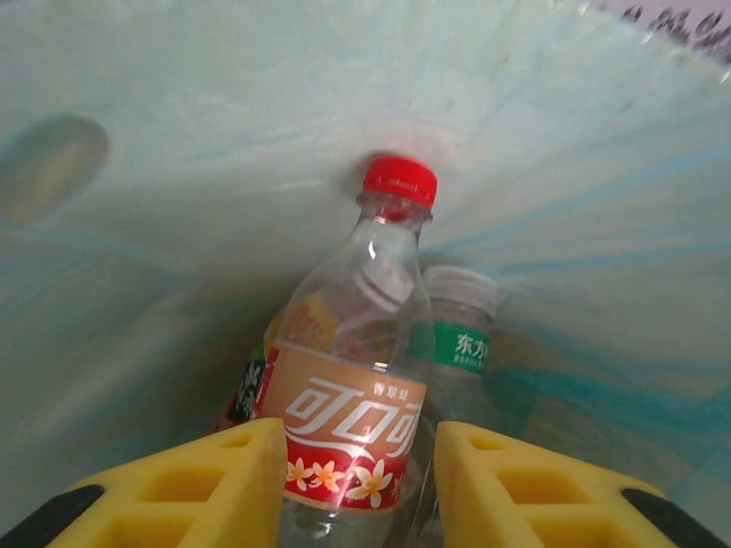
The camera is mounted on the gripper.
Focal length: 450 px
1. Where along the depth axis is the teal liner at x=171, y=171, counting from the camera (cm)?
15.0 centimeters
2. Please give distance of the orange label at x=354, y=400 from point x=651, y=387. Give it in cm.
11.5 centimeters
3. Judging by depth only, is the orange label at x=354, y=400 nearer to the viewer than the green-labelled bottle at x=457, y=343?
yes
4. I want the one farther from the camera, point x=278, y=239 or point x=337, y=467.
point x=278, y=239
5. How far is point x=306, y=107 from me, looking through this camera (cm)?
15.7 centimeters
